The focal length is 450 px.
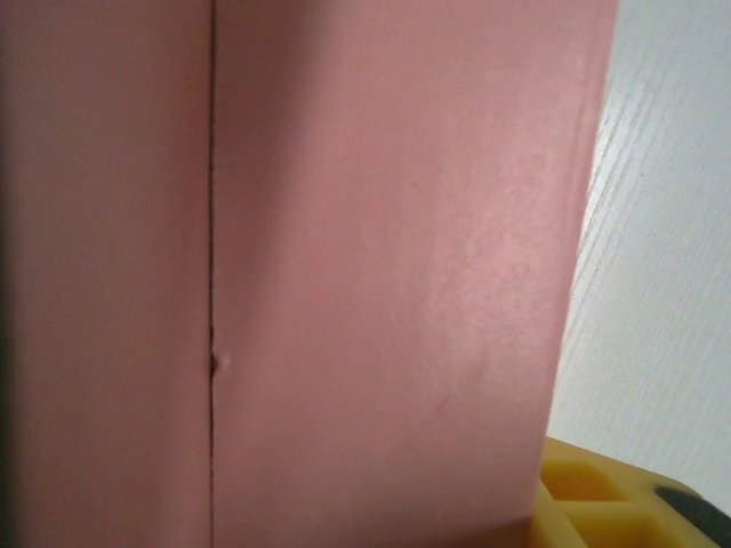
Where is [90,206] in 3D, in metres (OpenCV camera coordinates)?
(-0.028, -0.007, 0.045)

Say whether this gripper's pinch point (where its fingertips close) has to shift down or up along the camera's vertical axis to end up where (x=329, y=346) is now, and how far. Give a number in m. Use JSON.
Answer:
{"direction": "up", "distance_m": 0.026}

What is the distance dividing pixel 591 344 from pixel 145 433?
150 millimetres

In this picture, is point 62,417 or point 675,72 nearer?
point 62,417

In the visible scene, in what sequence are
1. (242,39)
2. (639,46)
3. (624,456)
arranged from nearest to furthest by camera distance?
(242,39)
(639,46)
(624,456)

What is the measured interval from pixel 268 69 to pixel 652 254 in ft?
0.510

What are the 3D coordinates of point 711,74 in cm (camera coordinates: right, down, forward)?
(11.2, -6.4, 14.2)

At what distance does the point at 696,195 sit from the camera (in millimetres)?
150

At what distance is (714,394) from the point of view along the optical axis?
0.548 feet

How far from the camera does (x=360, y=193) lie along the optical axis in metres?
0.049

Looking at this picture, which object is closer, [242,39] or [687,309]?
[242,39]

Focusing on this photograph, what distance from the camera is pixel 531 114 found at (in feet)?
0.161

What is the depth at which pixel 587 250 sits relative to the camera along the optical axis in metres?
0.153

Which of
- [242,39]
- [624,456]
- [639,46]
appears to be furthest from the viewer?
[624,456]

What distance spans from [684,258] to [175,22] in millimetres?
173

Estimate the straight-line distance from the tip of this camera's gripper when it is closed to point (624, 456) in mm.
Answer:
125

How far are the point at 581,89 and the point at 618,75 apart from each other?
0.381 feet

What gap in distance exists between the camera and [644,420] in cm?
16.4

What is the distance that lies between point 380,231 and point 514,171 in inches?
0.65

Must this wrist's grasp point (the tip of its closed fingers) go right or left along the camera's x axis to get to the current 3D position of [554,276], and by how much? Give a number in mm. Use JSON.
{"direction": "right", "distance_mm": 21}

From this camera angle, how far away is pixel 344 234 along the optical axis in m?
0.050

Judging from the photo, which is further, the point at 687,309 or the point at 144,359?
the point at 687,309

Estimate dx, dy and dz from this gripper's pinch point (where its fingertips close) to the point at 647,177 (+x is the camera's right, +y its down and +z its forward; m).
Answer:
(0.093, -0.067, 0.055)

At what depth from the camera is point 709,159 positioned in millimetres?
147

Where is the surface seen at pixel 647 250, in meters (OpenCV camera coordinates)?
(0.098, -0.008, 0.153)

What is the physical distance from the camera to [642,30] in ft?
0.453
